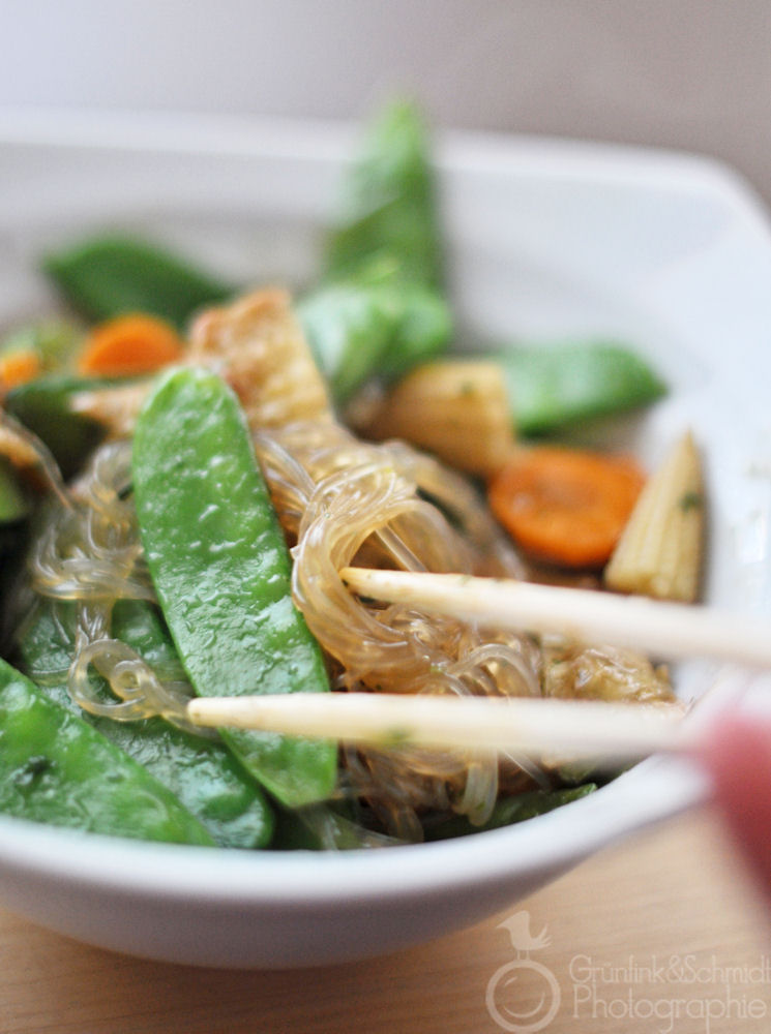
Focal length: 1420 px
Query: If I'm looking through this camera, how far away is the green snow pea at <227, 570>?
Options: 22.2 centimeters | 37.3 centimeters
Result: 22.2 centimeters
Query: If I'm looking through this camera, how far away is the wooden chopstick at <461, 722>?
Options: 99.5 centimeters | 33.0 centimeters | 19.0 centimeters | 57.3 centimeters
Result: 19.0 centimeters
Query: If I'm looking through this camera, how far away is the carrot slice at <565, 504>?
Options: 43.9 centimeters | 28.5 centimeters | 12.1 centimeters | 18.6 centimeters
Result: 28.5 centimeters
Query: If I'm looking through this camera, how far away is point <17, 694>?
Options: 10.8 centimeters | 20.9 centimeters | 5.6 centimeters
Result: 20.9 centimeters
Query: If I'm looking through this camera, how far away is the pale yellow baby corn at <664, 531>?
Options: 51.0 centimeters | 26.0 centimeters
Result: 26.0 centimeters
